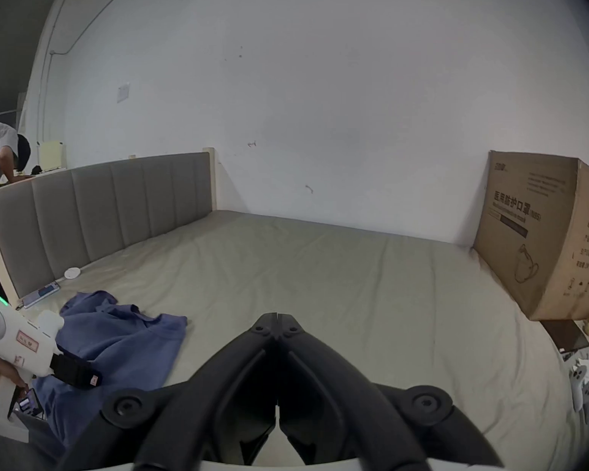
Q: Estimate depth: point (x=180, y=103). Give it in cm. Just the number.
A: 113.5
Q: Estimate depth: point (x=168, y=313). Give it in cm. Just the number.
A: 42.7
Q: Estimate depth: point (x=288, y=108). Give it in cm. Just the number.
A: 97.7
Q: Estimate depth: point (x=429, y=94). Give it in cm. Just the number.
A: 74.0
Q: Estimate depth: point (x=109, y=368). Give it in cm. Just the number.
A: 24.0
